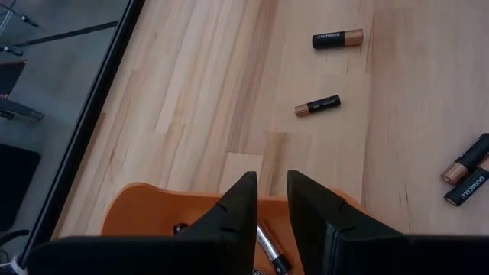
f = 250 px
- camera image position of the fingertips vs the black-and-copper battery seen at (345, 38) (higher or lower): lower
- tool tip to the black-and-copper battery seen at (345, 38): 20.1 cm
